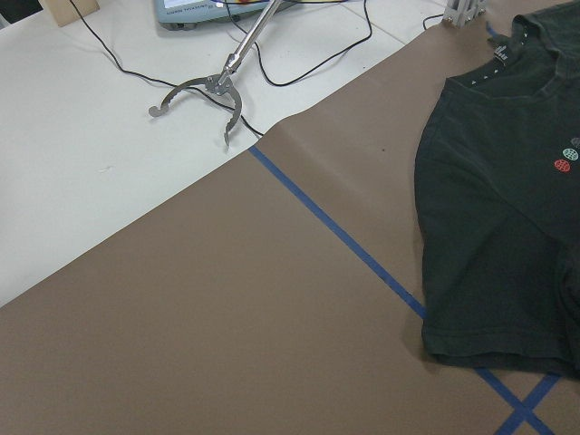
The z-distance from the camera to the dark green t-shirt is 49.4 cm.
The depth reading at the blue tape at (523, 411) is 36.4 cm.
